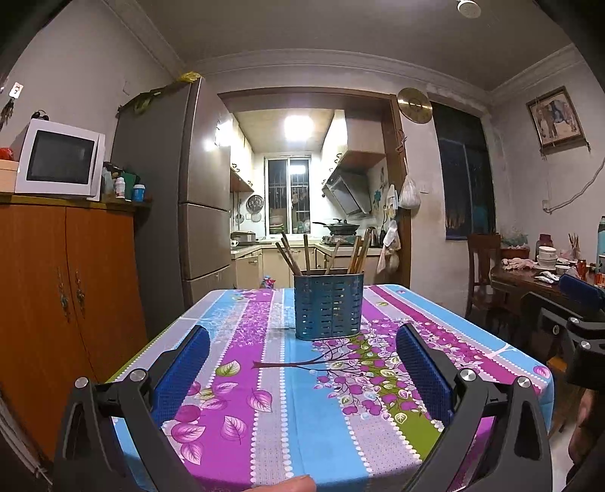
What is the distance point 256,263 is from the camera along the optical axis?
224.3 cm

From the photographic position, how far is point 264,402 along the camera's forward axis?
10.90 inches

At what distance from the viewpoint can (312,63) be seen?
1.48 meters

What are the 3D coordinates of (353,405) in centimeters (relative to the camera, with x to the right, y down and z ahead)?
(7.1, 20.1, 26.6)

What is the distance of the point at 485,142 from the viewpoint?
1.69m

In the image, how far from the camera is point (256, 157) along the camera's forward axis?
11.961ft

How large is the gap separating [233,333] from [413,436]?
0.43m

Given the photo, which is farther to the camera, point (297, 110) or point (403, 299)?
point (297, 110)

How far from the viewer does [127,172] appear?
0.82 meters

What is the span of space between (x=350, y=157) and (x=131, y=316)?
83.49 inches

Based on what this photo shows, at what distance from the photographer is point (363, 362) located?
14.81 inches

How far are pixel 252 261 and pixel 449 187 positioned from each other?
1.94 metres

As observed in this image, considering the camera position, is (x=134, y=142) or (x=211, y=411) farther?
(x=134, y=142)

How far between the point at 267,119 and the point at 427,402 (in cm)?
299.1

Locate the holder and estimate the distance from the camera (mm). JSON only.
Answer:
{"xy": [328, 305], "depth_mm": 469}

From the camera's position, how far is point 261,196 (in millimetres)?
3711

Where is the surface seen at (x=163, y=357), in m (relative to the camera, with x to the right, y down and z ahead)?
(-0.057, 0.041, 0.078)

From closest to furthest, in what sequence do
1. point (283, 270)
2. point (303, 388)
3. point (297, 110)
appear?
point (303, 388) < point (297, 110) < point (283, 270)
